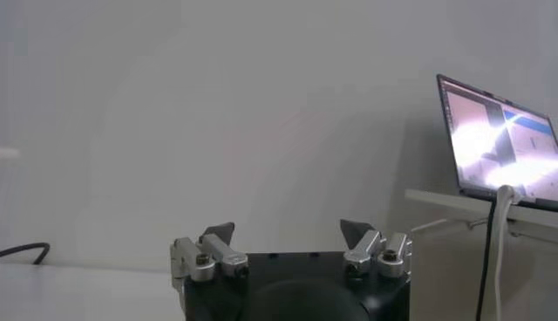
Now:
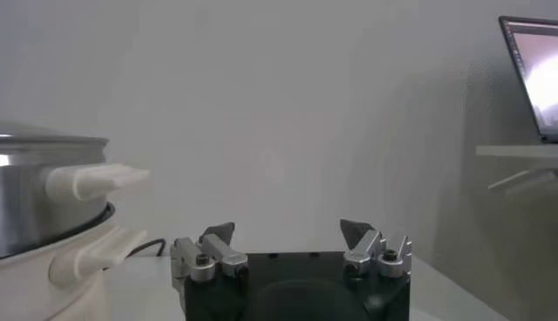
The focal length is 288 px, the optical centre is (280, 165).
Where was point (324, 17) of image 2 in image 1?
[283, 33]
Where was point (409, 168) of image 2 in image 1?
[341, 200]
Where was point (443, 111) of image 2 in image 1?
[380, 150]
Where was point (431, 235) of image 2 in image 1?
hidden
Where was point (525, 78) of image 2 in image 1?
[452, 134]
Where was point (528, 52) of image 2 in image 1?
[457, 111]
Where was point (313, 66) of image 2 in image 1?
[263, 80]
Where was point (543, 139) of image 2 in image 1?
[461, 191]
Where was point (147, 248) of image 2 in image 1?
[22, 252]
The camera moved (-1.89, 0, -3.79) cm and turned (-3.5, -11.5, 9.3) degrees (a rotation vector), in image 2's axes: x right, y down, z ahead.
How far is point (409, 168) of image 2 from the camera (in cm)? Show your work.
Match in image 1: (341, 200)
Lens distortion: small
With the camera's turn undone = (341, 200) rotated by (3.5, 11.5, -9.3) degrees = (408, 168)
Parallax in x = 408 − 409 = -1 px, too small to triangulate
Estimated depth ≈ 62.2 cm
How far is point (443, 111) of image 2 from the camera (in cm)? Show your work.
Match in image 1: (380, 150)
Lens distortion: small
With the camera's turn undone = (380, 150) rotated by (3.5, 11.5, -9.3) degrees = (446, 107)
Parallax in y = 107 − 111 = -4 px, too small to triangulate
Estimated depth ≈ 62.6 cm
